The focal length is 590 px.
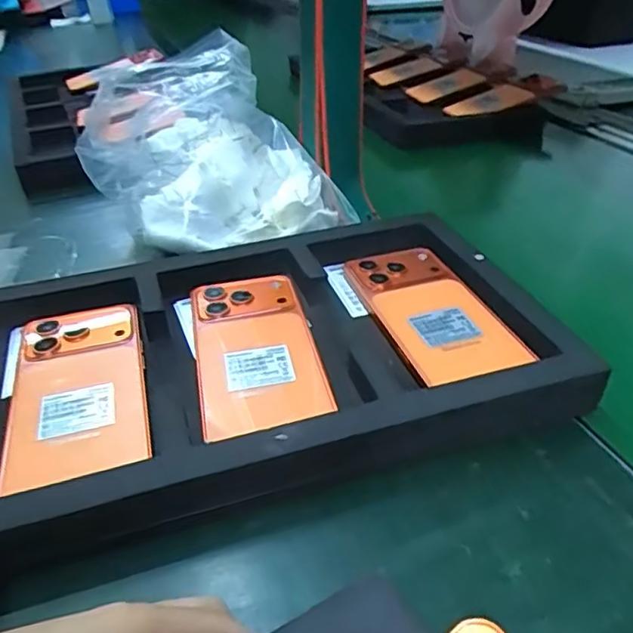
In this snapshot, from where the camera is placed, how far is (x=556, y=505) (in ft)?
0.97

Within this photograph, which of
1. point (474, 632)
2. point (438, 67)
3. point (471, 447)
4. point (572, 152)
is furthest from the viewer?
point (572, 152)

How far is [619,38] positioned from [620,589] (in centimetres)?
127.9

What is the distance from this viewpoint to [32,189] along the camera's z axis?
674 millimetres

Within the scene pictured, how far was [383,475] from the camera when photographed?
0.31 meters

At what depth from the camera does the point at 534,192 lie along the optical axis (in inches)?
65.60

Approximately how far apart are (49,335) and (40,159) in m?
0.36

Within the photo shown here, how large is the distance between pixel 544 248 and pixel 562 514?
1.67 meters

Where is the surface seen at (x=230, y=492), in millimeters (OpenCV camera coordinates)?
(-42, 86, 287)

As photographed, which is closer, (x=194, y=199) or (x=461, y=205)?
(x=194, y=199)

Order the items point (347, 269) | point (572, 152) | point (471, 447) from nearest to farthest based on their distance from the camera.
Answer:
1. point (471, 447)
2. point (347, 269)
3. point (572, 152)

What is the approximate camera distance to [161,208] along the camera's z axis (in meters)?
0.48

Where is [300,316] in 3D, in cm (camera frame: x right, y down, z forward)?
(-1.1, 0.0, 41.2)

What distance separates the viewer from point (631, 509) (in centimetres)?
28.9

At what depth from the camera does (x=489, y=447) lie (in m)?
0.32

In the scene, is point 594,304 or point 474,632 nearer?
point 474,632

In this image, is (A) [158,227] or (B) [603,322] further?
(B) [603,322]

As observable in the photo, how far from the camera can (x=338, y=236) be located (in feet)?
1.56

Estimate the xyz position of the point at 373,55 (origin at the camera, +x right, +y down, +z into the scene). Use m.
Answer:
(0.109, -0.499, 1.126)

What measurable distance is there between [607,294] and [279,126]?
159.7 cm

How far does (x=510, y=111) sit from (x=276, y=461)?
0.68 metres

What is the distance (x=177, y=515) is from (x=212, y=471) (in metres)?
0.03

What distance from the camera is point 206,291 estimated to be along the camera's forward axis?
1.413 feet
